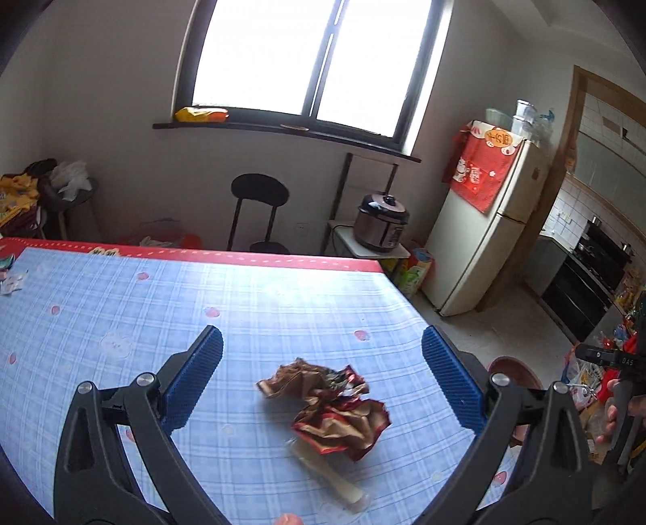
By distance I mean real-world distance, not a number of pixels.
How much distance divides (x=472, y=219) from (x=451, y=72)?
103.2 cm

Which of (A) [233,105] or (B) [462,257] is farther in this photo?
(B) [462,257]

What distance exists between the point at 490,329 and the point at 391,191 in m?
1.401

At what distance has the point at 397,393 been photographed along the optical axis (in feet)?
1.133

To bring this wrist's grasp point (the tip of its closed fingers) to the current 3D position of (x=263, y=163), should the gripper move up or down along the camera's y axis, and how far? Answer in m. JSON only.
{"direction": "up", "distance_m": 0.527}

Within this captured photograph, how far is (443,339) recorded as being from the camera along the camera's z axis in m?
0.093

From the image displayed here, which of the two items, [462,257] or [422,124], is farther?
[462,257]

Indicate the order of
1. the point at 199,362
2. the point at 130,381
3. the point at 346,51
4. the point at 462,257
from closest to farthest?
the point at 199,362 < the point at 130,381 < the point at 346,51 < the point at 462,257

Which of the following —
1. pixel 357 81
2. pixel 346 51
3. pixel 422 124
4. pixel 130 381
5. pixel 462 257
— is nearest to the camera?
pixel 130 381

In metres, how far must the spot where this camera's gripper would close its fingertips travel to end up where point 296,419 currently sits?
0.206

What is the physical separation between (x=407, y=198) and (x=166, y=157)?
1540 mm

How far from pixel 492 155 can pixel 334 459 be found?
1.671 metres

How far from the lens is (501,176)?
1155mm

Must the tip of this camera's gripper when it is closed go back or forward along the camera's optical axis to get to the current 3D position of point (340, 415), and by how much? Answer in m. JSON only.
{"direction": "forward", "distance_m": 0.126}

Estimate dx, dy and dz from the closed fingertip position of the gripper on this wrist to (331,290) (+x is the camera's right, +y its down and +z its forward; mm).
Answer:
(18, 31, 393)

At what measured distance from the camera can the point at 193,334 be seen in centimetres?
35.0

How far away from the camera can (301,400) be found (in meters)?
0.309

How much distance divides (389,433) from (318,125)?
4.690 feet

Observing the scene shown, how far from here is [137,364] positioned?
0.270 m

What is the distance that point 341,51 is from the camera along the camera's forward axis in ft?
3.441

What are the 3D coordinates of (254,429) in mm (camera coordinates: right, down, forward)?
(-89, 220, 257)

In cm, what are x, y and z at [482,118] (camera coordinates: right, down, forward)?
(124.6, -110.6, 141.9)

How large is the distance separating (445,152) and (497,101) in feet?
2.566

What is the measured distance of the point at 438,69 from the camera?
1.120 metres

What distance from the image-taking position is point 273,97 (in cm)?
111.8

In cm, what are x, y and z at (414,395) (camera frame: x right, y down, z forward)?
(14.9, 22.4, 34.4)

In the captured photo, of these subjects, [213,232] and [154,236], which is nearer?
[154,236]
